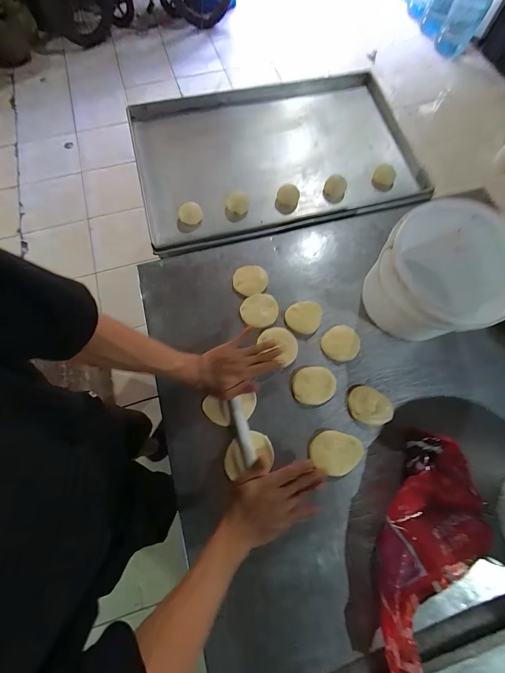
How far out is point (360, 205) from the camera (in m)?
0.67

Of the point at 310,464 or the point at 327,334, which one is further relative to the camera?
the point at 327,334

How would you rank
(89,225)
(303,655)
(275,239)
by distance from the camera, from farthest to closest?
(89,225)
(275,239)
(303,655)

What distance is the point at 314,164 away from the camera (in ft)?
2.37

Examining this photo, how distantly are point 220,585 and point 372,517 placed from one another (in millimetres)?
274

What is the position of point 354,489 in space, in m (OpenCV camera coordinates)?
(0.179, 0.268, 0.474)

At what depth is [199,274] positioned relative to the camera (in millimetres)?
598

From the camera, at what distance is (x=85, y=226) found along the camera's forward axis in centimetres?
168.4

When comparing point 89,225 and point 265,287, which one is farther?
point 89,225

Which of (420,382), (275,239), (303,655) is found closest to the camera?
(303,655)

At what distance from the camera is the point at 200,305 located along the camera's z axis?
0.58m

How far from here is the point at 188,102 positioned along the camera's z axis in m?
0.75

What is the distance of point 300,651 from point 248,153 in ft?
3.33

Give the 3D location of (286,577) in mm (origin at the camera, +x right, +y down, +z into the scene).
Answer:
(53, 381, 429)

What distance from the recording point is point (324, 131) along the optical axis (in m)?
0.74

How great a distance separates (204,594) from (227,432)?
0.775 feet

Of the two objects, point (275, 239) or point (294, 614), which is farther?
point (275, 239)

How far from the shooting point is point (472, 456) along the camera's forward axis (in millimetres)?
500

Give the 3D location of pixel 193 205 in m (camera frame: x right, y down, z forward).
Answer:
(-0.142, -0.315, 0.654)

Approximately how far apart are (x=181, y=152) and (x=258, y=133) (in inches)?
8.57

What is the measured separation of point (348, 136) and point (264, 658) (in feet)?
3.58

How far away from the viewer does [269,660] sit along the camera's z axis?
1.291 feet

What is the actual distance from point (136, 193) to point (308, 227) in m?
1.41
